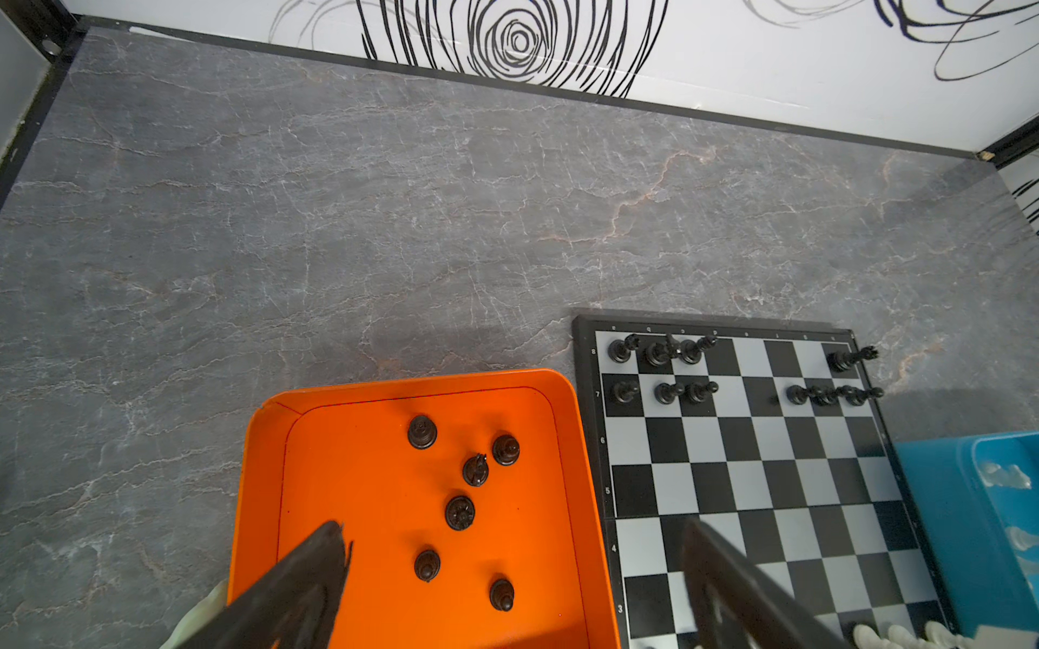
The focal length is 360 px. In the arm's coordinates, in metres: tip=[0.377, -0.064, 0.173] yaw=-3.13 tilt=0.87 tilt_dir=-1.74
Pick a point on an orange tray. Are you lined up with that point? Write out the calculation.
Orange tray: at (347, 450)
Where the gripper would land if it went straight down: (464, 511)
Offset right in the image ≈ -0.078 m
Offset up in the image ≈ 0.036 m
Image right, in the arm's axes = (cos(yaw), sin(yaw)) = (cos(-3.13), sin(-3.13)) = (-1.000, -0.012)
Image up, in the arm's axes = (-sin(yaw), cos(yaw)) = (0.012, -1.000)
Move = offset right × image right + offset up × image up = -0.078 × (-1.000, -0.012) + 0.036 × (0.012, -1.000) = (0.078, -0.035) m
New position = tip + move = (0.377, -0.064) + (0.078, -0.035) = (0.455, -0.099) m
Distance to move = √(0.078² + (-0.035)²) = 0.085 m
Lined up (within 0.02 m)? 0.085 ≥ 0.02, so no
